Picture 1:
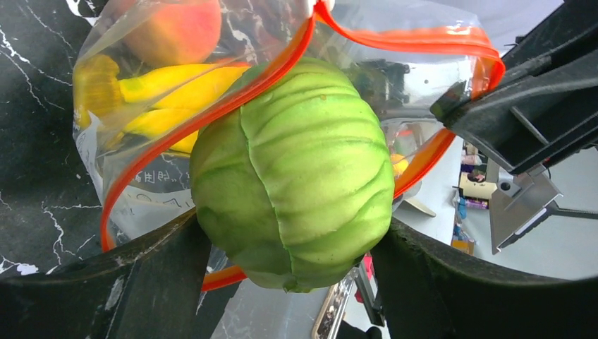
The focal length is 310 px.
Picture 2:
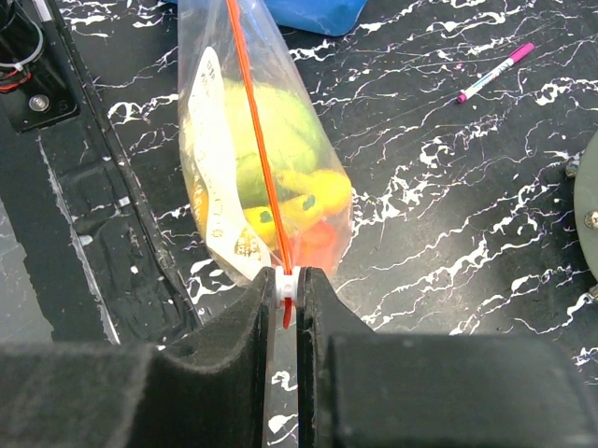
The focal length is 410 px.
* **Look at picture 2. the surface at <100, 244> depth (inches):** 17
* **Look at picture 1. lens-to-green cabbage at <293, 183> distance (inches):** 4
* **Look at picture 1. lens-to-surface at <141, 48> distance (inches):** 5
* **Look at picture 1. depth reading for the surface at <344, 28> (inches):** 4
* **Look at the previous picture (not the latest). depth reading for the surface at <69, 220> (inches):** 9
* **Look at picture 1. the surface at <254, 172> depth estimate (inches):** 4
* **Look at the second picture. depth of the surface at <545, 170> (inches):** 20
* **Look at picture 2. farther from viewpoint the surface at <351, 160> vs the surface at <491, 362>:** surface at <351, 160>
